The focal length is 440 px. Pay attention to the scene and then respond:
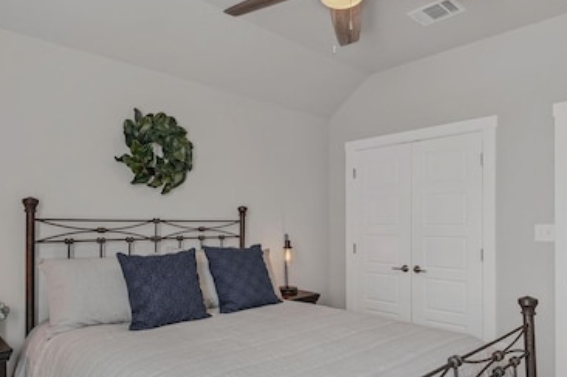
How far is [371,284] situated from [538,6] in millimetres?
2684

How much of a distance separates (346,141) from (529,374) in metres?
3.14

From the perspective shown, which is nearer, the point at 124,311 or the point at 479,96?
the point at 124,311

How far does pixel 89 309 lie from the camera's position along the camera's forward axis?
2470 millimetres

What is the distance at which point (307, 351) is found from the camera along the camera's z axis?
1920mm

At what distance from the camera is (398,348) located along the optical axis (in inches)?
76.5

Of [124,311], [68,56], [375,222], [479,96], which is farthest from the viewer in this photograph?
[375,222]

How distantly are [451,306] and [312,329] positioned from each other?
196 cm

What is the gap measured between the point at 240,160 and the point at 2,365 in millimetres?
2422

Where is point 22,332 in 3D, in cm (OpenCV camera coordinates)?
(-165, 92, 269)

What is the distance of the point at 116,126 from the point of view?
3.25 metres

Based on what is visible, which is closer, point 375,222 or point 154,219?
point 154,219

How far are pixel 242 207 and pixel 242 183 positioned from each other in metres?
0.22

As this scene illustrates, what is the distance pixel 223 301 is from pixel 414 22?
251 cm

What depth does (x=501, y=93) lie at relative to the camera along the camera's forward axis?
3600mm

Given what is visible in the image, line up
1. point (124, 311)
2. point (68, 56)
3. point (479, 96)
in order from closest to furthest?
point (124, 311), point (68, 56), point (479, 96)

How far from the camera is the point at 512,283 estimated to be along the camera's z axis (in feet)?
11.1

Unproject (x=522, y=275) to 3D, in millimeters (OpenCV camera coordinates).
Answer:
(1869, 686, 3339)

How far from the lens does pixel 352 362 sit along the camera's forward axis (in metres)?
1.75

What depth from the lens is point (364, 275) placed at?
14.5 feet

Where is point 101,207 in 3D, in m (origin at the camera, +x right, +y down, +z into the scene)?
(-1.29, 0.15, 3.12)

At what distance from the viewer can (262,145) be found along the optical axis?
4261 millimetres

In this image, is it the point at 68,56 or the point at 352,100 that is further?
the point at 352,100
